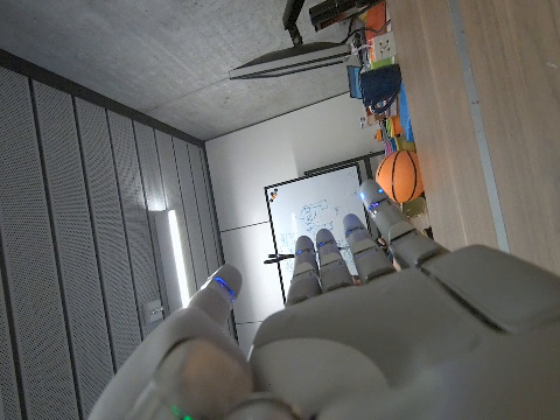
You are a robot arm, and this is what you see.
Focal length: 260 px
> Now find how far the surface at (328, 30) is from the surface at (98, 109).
5 feet
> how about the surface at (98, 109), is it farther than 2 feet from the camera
Yes
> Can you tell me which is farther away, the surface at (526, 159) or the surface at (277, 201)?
The surface at (277, 201)
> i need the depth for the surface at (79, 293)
4 feet
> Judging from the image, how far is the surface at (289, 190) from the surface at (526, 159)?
6 feet
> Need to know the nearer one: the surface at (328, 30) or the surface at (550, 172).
The surface at (550, 172)
